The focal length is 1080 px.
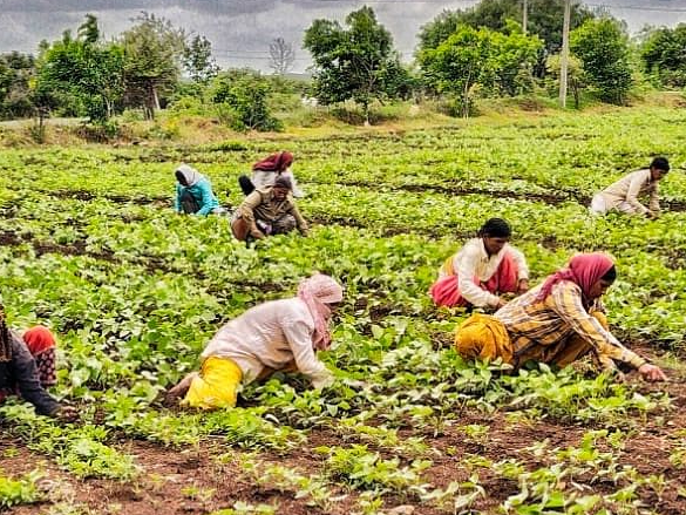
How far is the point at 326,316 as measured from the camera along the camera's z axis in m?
7.27

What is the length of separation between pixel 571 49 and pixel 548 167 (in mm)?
33838

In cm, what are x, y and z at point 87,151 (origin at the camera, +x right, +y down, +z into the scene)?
(-786, -326, 3276)

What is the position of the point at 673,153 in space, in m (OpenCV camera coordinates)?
(7.37, -2.35, 25.40)

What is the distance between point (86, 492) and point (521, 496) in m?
2.14

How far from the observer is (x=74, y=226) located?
1511 centimetres

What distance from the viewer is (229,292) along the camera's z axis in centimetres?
1055

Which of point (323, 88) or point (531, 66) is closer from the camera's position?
point (323, 88)

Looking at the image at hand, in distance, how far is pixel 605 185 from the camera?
783 inches

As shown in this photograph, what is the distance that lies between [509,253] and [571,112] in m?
41.9

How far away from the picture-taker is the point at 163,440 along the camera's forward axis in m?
6.19

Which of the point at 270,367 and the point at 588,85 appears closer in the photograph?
the point at 270,367

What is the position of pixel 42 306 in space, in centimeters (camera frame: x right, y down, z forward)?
(-266, 44, 938)

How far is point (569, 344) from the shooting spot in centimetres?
751

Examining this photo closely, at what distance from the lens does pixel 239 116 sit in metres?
41.4

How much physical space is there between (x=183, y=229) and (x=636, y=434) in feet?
28.5

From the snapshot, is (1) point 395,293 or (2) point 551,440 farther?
(1) point 395,293

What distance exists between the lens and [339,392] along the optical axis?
7009 mm

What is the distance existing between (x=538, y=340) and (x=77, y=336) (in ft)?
11.6

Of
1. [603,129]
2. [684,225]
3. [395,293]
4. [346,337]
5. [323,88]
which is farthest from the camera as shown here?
[323,88]

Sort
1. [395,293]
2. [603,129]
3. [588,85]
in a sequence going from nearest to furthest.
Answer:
[395,293] → [603,129] → [588,85]

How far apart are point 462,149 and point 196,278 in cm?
1842

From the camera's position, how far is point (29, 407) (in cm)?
640
